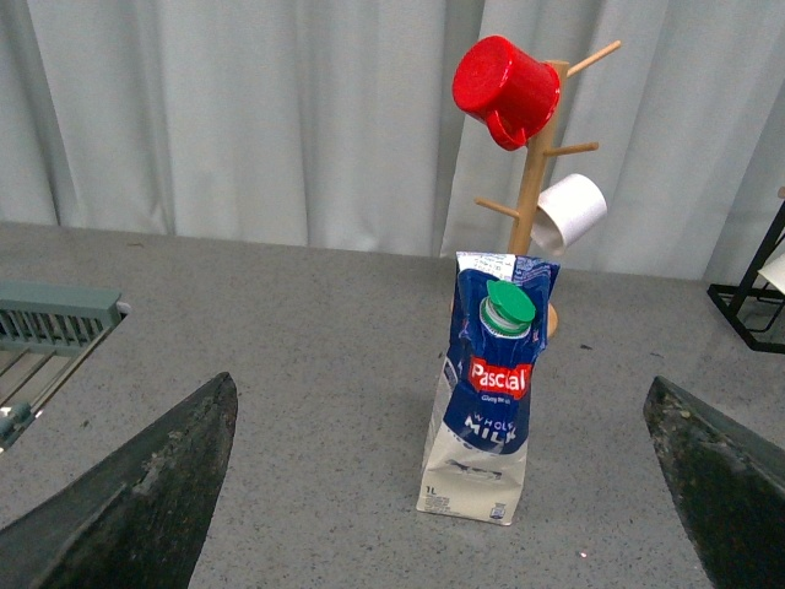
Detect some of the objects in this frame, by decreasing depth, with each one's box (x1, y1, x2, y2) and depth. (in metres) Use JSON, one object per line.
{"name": "black metal rack", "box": [708, 200, 785, 353], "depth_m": 0.665}
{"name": "white mug", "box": [531, 174, 607, 255], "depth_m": 0.516}
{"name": "wooden mug tree", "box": [475, 40, 622, 336], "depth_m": 0.476}
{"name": "red mug", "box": [453, 36, 561, 151], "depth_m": 0.396}
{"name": "blue milk carton", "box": [417, 253, 559, 525], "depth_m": 0.308}

